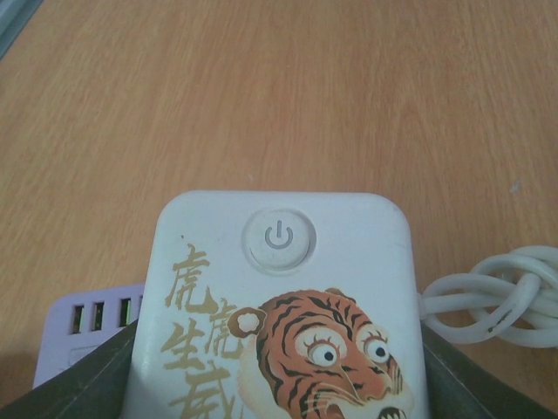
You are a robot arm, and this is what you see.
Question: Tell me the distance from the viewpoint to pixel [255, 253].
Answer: 2.7 inches

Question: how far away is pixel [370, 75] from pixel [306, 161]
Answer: 3.4 inches

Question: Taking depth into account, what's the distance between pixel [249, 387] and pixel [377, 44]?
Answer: 10.4 inches

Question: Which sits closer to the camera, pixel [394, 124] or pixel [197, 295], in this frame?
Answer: Pixel [197, 295]

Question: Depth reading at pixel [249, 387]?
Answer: 2.4 inches

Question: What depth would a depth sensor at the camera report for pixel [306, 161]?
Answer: 8.5 inches

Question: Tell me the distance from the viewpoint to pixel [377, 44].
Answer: 10.2 inches

